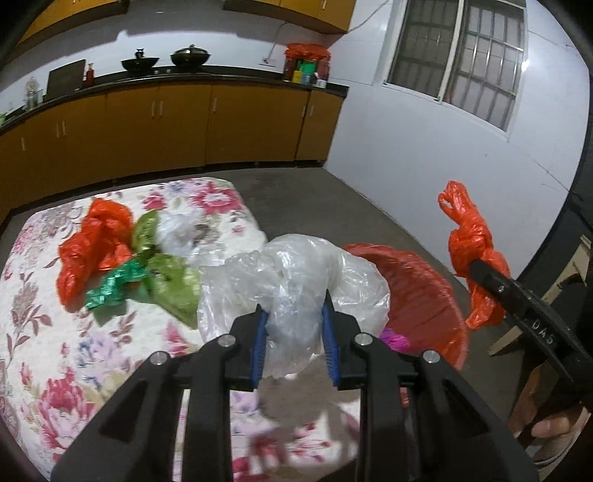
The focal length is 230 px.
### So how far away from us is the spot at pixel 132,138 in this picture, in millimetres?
1124 mm

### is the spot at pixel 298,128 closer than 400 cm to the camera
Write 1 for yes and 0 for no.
1

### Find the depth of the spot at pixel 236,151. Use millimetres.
1633 mm

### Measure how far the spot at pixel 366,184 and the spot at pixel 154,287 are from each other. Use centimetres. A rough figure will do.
182 cm

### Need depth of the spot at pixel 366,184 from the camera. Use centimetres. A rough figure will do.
179 cm

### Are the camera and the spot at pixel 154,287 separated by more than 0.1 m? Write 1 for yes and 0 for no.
1

